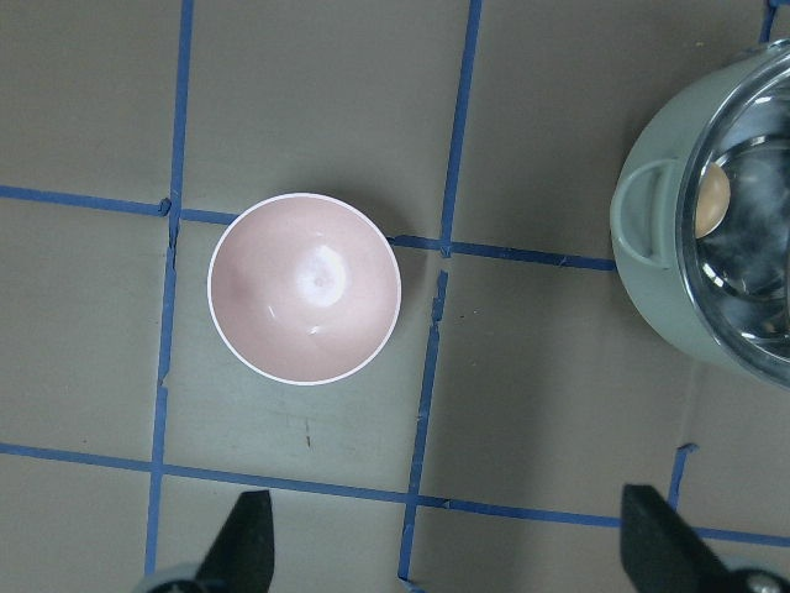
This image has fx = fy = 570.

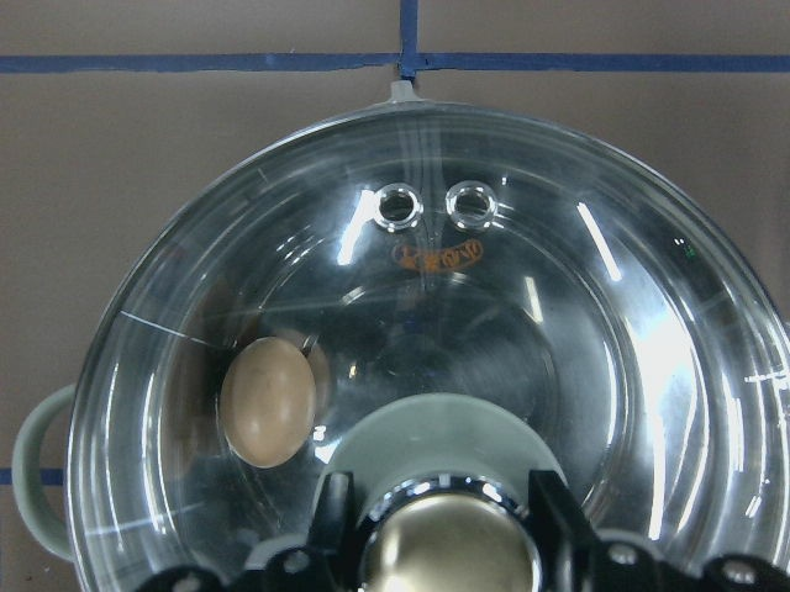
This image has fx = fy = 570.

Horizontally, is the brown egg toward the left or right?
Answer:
Left.
